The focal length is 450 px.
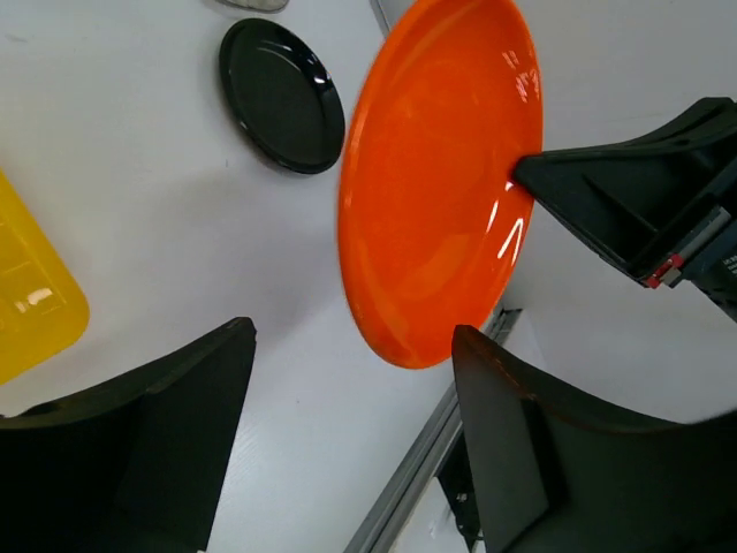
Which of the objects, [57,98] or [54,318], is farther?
[57,98]

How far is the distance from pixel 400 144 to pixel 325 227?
0.291 meters

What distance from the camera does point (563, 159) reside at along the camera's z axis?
22.9 centimetres

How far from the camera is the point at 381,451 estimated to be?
1.490 ft

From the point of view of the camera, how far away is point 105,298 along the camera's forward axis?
0.934 feet

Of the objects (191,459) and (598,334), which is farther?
(598,334)

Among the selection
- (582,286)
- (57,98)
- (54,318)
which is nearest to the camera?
(54,318)

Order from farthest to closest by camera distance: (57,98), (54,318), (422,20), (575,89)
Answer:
(575,89) → (57,98) → (54,318) → (422,20)

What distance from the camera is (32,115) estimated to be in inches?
10.74

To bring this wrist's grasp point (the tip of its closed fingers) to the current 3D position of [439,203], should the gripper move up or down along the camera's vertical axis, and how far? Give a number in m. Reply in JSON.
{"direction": "up", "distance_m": 0.051}

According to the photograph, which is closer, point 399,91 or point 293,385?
point 399,91

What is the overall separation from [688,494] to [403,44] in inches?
5.39

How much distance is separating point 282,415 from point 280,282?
112 millimetres

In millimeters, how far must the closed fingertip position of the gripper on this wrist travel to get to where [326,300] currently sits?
290

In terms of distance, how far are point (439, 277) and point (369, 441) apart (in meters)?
0.283

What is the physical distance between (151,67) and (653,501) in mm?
398

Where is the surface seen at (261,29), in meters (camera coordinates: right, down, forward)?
(-0.100, -0.235, 0.420)

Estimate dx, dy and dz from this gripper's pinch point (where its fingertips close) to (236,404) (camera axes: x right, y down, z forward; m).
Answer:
(-0.032, 0.019, -0.019)

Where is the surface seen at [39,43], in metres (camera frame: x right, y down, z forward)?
(-0.209, -0.151, 0.284)

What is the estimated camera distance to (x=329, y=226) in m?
0.463

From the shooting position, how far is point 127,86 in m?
0.323

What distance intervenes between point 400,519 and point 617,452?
461 mm

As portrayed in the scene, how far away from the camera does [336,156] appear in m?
0.472

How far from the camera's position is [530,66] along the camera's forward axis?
20.3 cm

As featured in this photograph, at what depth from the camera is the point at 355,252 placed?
149 mm

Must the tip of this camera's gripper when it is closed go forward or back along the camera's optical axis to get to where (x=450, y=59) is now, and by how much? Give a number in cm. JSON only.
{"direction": "forward", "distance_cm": 2.4}

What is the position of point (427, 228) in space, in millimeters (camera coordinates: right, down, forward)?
(26, -23, 199)
